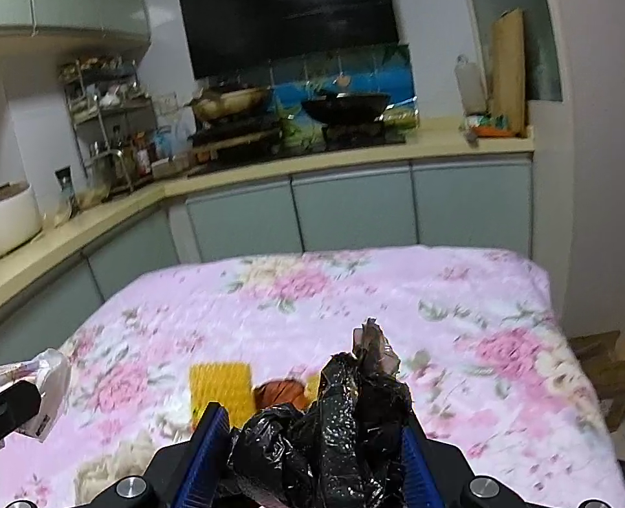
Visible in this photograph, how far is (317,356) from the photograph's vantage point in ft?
1.286

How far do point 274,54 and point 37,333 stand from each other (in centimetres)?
132.3

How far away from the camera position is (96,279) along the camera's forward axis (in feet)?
2.982

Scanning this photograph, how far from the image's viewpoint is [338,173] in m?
1.180

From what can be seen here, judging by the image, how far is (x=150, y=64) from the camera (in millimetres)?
1615

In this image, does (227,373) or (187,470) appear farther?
(227,373)

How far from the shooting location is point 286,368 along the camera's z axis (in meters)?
0.383

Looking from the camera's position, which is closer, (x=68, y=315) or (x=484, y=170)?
(x=68, y=315)

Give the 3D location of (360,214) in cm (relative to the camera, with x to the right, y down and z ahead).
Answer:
(14.4, -12.2, 121.0)

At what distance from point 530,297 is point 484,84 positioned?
1.316 meters

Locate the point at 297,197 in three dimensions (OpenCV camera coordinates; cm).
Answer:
(-4.6, -17.4, 121.8)

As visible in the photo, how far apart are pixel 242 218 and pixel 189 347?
85.6cm

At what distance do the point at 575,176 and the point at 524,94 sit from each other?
34.6cm

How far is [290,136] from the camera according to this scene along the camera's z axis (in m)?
1.703

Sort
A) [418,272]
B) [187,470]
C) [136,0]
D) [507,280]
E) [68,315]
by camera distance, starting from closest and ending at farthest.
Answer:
[187,470], [507,280], [418,272], [68,315], [136,0]

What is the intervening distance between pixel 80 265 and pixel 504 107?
130.9cm

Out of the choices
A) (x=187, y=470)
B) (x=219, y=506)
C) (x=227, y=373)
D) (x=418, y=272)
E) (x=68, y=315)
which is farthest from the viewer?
(x=68, y=315)

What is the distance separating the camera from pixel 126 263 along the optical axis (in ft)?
3.428

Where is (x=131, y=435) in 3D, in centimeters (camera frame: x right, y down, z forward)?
(-17.3, 16.5, 31.9)

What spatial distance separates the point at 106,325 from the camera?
0.531 meters

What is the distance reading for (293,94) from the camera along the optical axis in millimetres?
1632

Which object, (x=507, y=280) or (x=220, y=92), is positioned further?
(x=220, y=92)

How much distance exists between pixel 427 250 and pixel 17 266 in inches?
33.84
